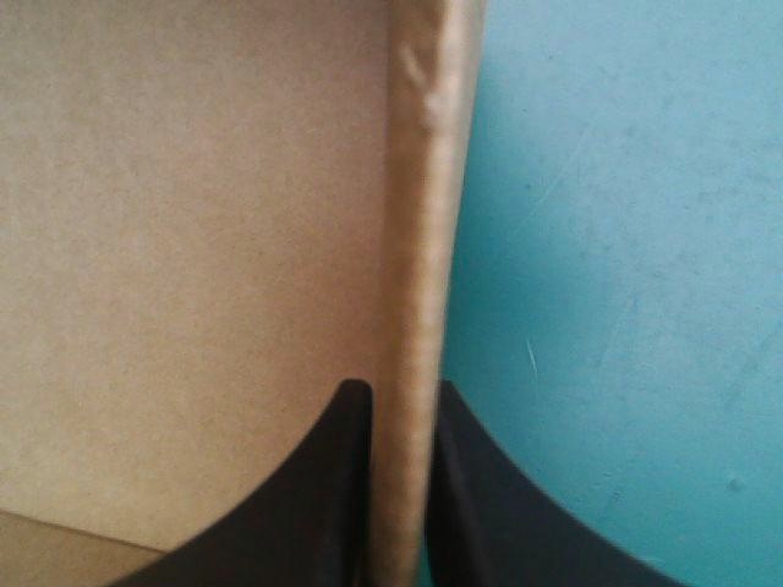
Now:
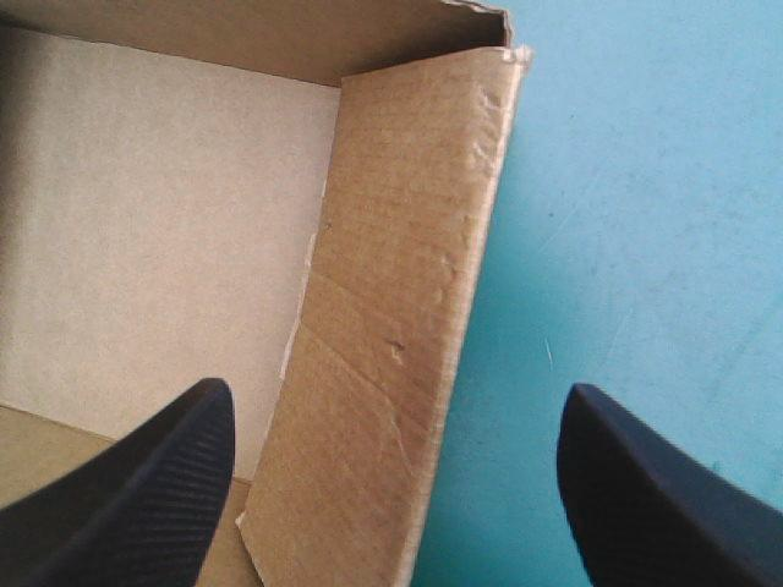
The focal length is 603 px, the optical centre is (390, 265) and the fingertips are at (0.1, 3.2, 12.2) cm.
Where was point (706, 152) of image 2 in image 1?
[724, 97]
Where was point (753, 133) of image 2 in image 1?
[780, 71]
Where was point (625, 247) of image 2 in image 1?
[622, 224]
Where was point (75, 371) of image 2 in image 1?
out of view
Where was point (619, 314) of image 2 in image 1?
[616, 308]
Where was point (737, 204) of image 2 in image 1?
[763, 165]
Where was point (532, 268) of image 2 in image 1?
[508, 255]
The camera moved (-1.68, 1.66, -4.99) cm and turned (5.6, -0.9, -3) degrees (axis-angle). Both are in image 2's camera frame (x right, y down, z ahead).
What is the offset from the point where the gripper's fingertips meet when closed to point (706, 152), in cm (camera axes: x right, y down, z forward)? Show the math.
Match in image 1: (724, 97)
Lens distortion: small
Without the rotation = (724, 97) rotated by (-5.6, 0.9, 3) degrees = (736, 175)
Parallax in x = 736 - 706 = 30 px
Pixels from centre = 736 - 390 = 346 px
Depth = (focal length * move right - pixels from centre * move ahead) / parallax = (603 * (-1.68) - 346 * (-4.99)) / 30 = (-1013.04 - (-1726.54)) / 30 = 713.5 / 30 = 23.8 cm
Right of the camera ≈ 12.3 cm
Down from the camera ≈ -4.5 cm
From the fingertips = (right, down, depth) - fingertips = (12.3, -4.5, 23.8) - (0.1, 3.2, 12.2) = (12.2, -7.7, 11.6) cm
Would the fingertips close on that exact spot? no
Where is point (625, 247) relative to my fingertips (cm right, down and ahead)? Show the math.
Match in image 1: (622, 224)
Lens distortion: small
Without the rotation = (622, 224) rotated by (-5.6, 0.9, 3) degrees = (633, 295)
Parallax in y = 295 - 247 = 48 px
Pixels from centre = 295 - 265 = 30 px
Depth = (focal length * move down - pixels from centre * move ahead) / parallax = (603 * 1.66 - 30 * (-4.99)) / 48 = (1000.98 - (-149.7)) / 48 = 1150.68 / 48 = 24.0 cm
Right of the camera = (x - centre x) * depth / focal length = (625 - 390) * 24.0 / 603 = 9.4 cm
Down from the camera = (y - centre y) * depth / focal length = (247 - 265) * 24.0 / 603 = -0.7 cm
From the fingertips = (right, down, depth) - fingertips = (9.4, -0.7, 24.0) - (0.1, 3.2, 12.2) = (9.3, -3.9, 11.8) cm
Would the fingertips close on that exact spot? no
